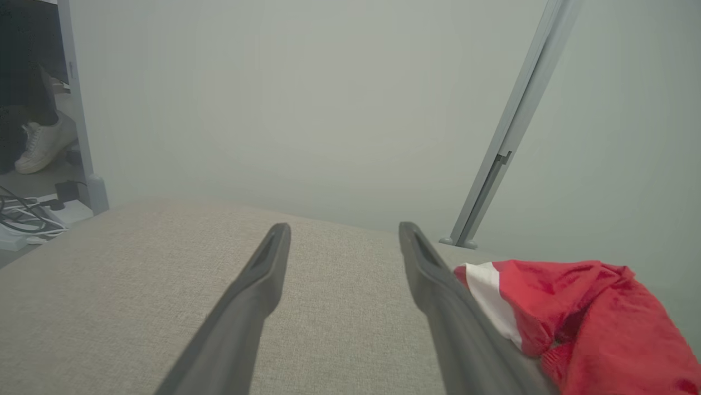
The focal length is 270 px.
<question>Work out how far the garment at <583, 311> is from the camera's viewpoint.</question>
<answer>The garment at <583, 311> appears at a camera distance of 254mm.</answer>
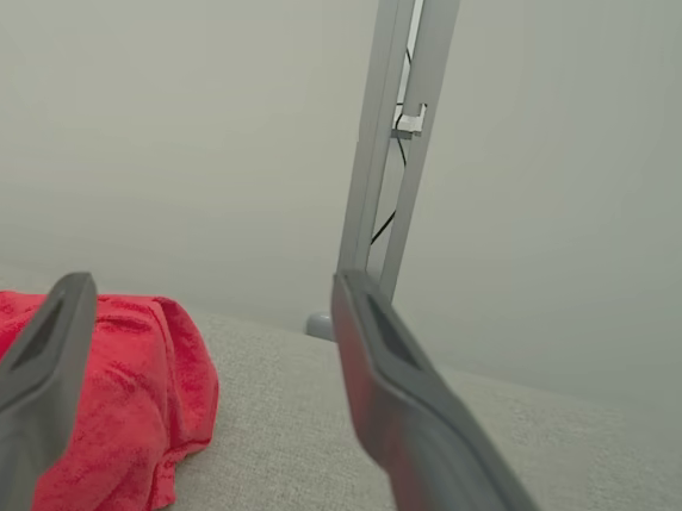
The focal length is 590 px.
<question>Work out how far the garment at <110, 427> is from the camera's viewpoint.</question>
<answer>The garment at <110, 427> appears at a camera distance of 210mm.</answer>
